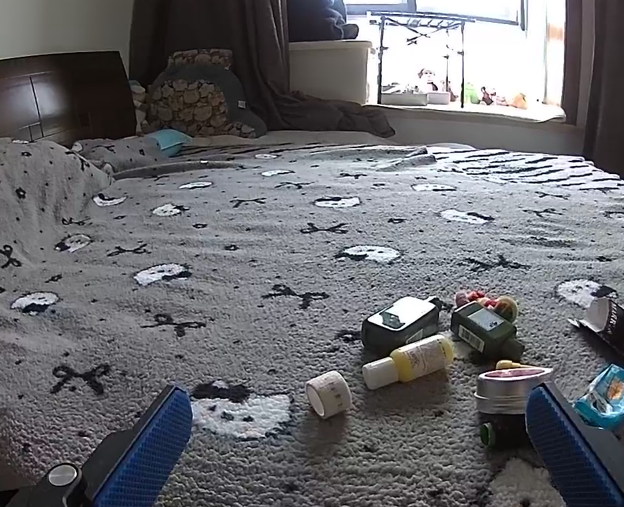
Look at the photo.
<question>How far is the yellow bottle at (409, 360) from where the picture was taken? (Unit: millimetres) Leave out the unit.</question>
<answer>338</answer>
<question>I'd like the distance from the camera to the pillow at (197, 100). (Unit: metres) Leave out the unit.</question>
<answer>1.681</answer>
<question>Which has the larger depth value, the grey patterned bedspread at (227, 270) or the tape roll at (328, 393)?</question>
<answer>grey patterned bedspread</answer>
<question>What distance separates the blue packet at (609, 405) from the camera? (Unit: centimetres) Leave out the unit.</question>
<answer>26.3</answer>
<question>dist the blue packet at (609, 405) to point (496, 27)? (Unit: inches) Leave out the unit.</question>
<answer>99.5</answer>
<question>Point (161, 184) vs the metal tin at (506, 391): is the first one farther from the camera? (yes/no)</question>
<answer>yes</answer>
